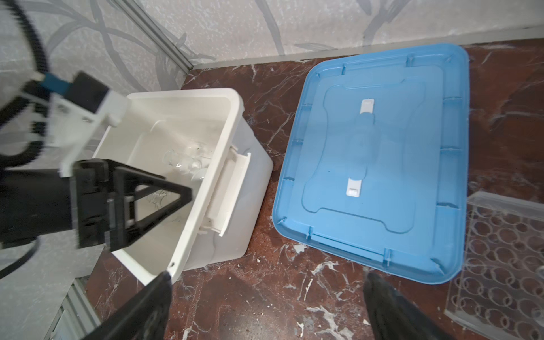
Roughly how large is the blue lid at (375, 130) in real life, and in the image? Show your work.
Actual span: about 34.0 cm
Endpoints: (365, 265), (381, 52)
Span in pixels = sqrt((381 - 365)^2 + (265 - 52)^2) = 214 px
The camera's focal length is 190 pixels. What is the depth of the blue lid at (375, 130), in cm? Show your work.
Distance from the camera = focal length * actual span / span in pixels = 190 * 34.0 / 214 = 30.2 cm
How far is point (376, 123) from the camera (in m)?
0.316
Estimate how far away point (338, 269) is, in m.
0.281
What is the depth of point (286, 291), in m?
0.302
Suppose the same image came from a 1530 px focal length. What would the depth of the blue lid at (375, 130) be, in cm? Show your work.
Distance from the camera = focal length * actual span / span in pixels = 1530 * 34.0 / 214 = 243.1 cm
